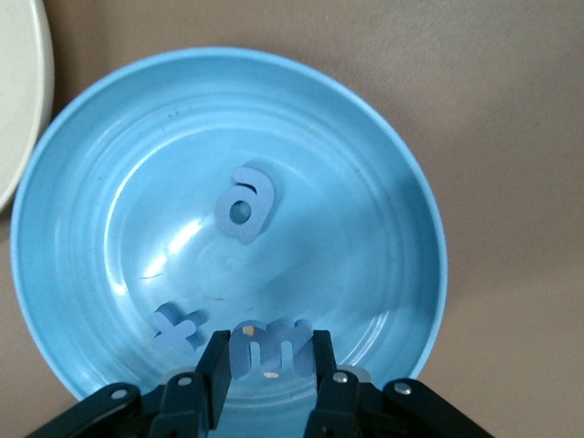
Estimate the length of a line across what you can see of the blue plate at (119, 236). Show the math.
Real size ~ 19.0 cm
Opposite edges: (12, 229), (437, 210)
Size in pixels = sqrt((437 - 12)**2 + (229 - 210)**2) = 425 px
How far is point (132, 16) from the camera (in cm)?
16.5
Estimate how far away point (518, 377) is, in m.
0.189
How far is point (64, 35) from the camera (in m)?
0.169
